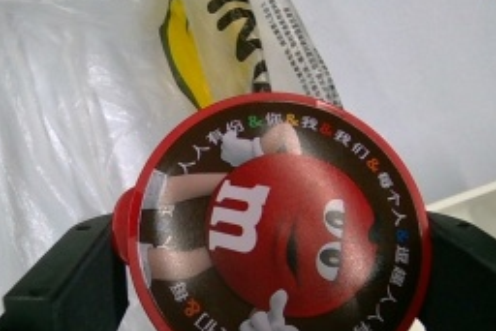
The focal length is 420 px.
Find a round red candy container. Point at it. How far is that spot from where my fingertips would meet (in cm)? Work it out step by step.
Where the fingertips would meet: at (265, 233), depth ≈ 11.2 cm
Round red candy container: at (278, 240), depth ≈ 8.3 cm
Forward = object depth − fingertip depth = 8.3 − 11.2 = -2.9 cm
Right of the fingertips ≈ 0.0 cm
Down from the fingertips ≈ 0.0 cm
Total distance = √(forward² + right² + down²) = √((-2.9)² + 0.0² + 0.0²) = 2.9 cm
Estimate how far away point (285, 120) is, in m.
0.086
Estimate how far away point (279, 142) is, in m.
0.086
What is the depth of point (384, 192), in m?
0.086
